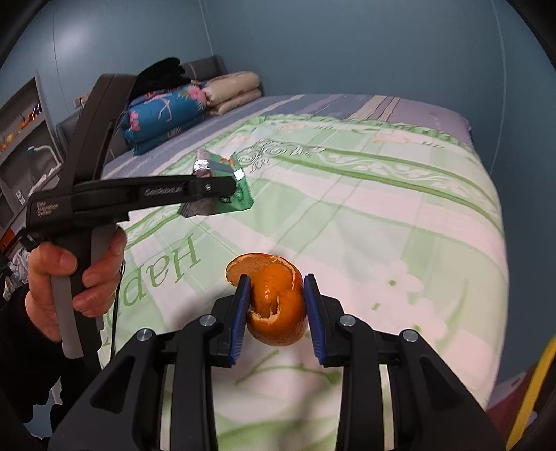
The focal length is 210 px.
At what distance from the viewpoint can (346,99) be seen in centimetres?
117.8

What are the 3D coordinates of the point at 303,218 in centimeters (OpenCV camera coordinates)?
(4.2, -1.1, 34.4)

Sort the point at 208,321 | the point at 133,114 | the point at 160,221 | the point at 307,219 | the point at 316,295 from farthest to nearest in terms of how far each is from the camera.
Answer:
1. the point at 133,114
2. the point at 160,221
3. the point at 307,219
4. the point at 316,295
5. the point at 208,321

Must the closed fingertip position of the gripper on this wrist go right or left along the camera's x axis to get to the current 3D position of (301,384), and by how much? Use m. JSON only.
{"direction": "right", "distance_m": 0.022}

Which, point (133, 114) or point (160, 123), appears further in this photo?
point (160, 123)

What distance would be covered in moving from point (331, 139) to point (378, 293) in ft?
1.535

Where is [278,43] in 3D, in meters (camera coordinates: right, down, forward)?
(0.006, -1.566, 1.338)

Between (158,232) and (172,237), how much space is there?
0.054 meters

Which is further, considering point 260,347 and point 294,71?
point 294,71

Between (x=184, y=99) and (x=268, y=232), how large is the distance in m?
1.381

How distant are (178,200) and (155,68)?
1.694 m

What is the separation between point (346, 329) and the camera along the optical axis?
72mm

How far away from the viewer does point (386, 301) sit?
0.199 meters

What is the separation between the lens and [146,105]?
3.401ft

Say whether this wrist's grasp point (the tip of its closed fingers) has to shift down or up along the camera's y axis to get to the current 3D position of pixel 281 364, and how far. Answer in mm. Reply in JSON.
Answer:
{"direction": "down", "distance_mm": 101}

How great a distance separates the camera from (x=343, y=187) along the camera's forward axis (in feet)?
1.252

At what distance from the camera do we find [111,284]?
118 millimetres

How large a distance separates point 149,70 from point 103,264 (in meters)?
1.703

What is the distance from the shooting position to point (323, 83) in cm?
141.0

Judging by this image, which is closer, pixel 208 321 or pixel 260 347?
pixel 208 321

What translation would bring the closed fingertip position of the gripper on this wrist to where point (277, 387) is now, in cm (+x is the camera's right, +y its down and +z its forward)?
(-0.1, 11.8, 3.0)

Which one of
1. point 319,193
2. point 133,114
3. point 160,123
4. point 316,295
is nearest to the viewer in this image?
point 316,295

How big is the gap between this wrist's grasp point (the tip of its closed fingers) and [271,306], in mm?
25

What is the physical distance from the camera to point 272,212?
0.375 metres

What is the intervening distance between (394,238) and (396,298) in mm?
94

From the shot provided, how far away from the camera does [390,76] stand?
1.046 meters

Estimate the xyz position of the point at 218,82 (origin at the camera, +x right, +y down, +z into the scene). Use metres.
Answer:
(-0.485, -1.183, 1.428)
